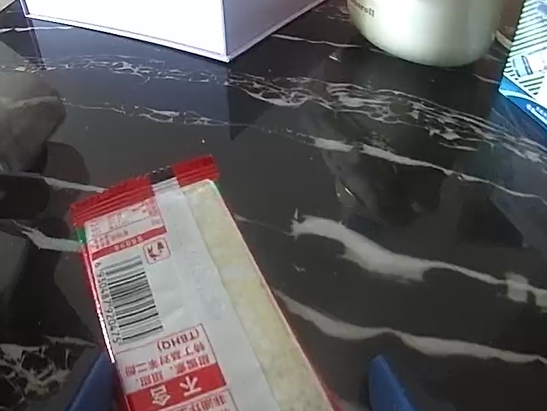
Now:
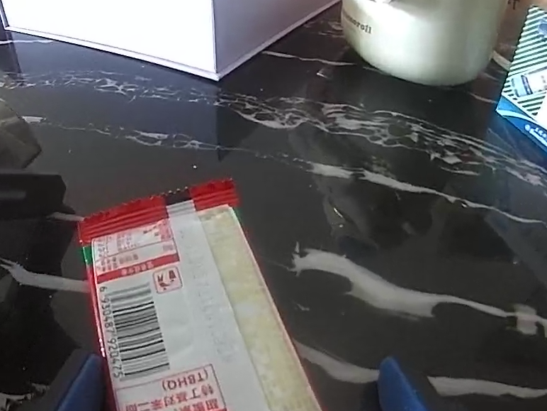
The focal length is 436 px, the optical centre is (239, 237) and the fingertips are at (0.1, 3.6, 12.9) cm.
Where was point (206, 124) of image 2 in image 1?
[218, 103]
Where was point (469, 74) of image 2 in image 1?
[471, 55]
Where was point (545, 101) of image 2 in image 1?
[545, 80]
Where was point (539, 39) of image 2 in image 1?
[538, 20]
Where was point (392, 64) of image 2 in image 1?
[395, 46]
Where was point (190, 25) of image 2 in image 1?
[201, 10]
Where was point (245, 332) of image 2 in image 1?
[231, 292]
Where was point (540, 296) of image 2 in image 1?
[545, 274]
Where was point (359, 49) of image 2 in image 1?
[364, 31]
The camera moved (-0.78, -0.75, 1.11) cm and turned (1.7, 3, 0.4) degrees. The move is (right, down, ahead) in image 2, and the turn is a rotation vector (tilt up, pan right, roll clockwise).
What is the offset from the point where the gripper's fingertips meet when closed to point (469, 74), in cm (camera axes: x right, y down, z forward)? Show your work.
In image 1: (471, 55)
Lens distortion: too large to triangulate
Depth by eye ≈ 21.2 cm
Right of the camera ≈ 13.1 cm
Down from the camera ≈ -9.4 cm
From the fingertips = (right, down, depth) - fingertips = (13.1, -9.4, 21.2) - (0.1, 3.6, 12.9) = (13.0, -13.0, 8.3) cm
Between the fingers? no
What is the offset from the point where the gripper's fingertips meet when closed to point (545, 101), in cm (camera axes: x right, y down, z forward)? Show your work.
In image 1: (545, 80)
Lens distortion: large, but it has little effect on this depth
Without the rotation = (545, 80) rotated by (-1.7, -3, -0.4) degrees = (508, 98)
Disparity in x = 508 - 545 = -37 px
Pixels from centre = 508 - 239 = 269 px
Depth = (focal length × move right - pixels from centre × move ahead) / disparity = (436 × (-0.78) - 269 × 1.11) / (-37) = (-340.08 - 298.59) / (-37) = -638.67 / (-37) = 17.3 cm
Right of the camera ≈ 15.5 cm
Down from the camera ≈ -6.9 cm
From the fingertips = (right, down, depth) - fingertips = (15.5, -6.9, 17.3) - (0.1, 3.6, 12.9) = (15.4, -10.5, 4.4) cm
Between the fingers? no
